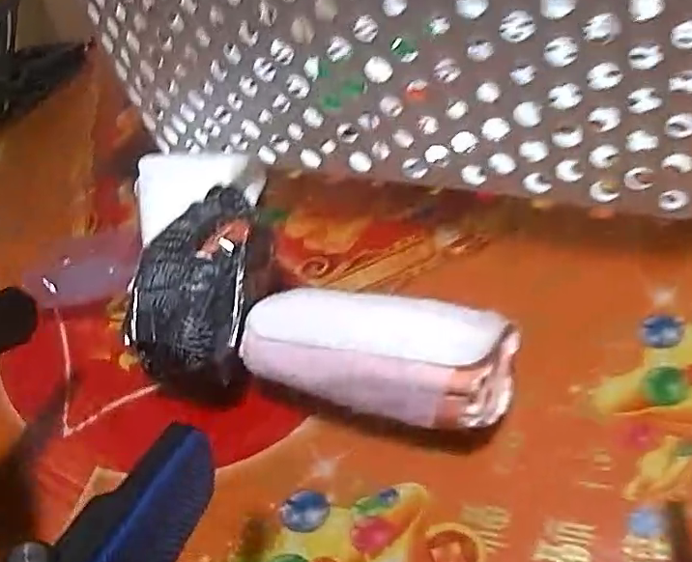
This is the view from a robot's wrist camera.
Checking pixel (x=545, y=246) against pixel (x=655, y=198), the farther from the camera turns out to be pixel (x=545, y=246).
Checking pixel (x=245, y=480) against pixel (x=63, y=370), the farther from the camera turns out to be pixel (x=63, y=370).
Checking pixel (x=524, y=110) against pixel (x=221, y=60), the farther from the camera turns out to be pixel (x=221, y=60).
